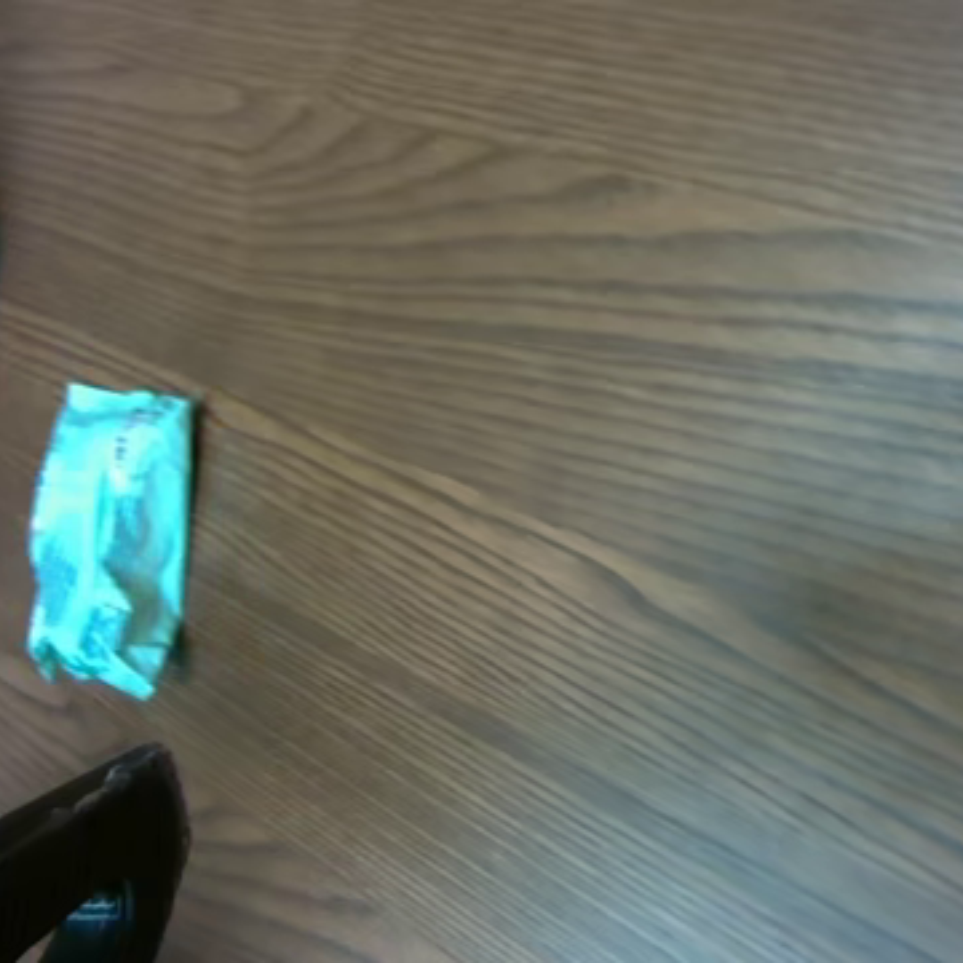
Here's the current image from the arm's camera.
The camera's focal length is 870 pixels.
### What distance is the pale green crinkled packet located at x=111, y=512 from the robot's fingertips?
About 0.320 meters.

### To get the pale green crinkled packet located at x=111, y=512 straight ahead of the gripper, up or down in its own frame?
Down.

